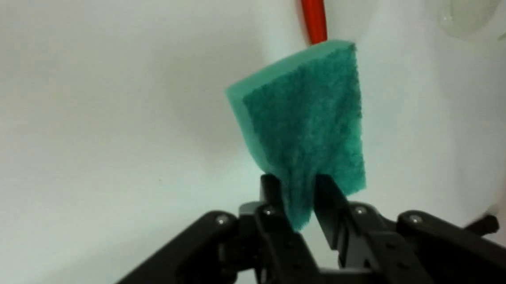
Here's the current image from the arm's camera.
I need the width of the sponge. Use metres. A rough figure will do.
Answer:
Roughly 0.06 m.
